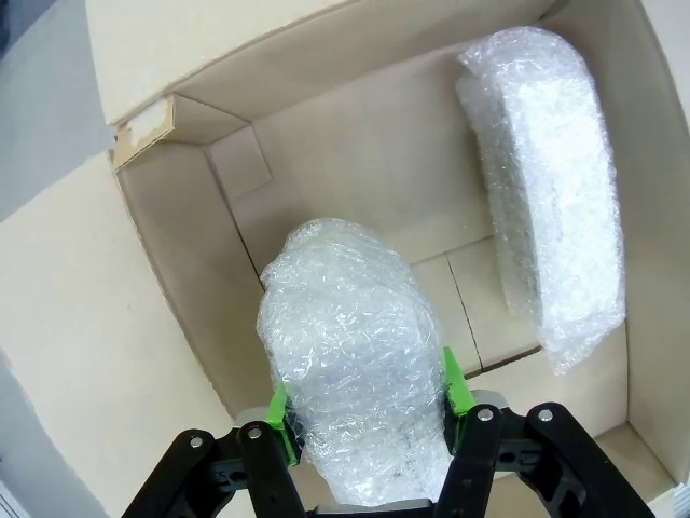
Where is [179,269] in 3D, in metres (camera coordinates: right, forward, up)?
(-0.078, 0.175, -0.003)

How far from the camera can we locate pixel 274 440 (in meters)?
0.102

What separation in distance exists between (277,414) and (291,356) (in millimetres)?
20

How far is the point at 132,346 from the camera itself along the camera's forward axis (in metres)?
0.161

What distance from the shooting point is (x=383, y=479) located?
0.126m

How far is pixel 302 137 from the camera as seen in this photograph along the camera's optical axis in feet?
0.777

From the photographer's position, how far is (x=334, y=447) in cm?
12.3

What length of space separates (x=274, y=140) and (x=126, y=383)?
0.550 feet

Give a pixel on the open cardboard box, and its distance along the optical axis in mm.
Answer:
(322,162), 240 mm

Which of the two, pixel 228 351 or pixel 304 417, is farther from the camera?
pixel 228 351

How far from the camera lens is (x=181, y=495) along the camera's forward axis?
8.0cm

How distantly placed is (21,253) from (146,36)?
0.121 m

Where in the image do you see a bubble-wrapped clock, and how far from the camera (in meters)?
(350, 362), 0.116 meters

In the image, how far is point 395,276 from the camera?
0.132 metres

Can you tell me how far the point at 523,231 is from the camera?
17.9 cm

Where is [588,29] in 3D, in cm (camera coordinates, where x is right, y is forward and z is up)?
(13.5, 15.8, 13.0)

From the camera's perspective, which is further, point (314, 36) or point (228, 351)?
point (228, 351)

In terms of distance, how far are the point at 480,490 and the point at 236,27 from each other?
169 millimetres

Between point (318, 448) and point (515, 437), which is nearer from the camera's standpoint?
point (515, 437)
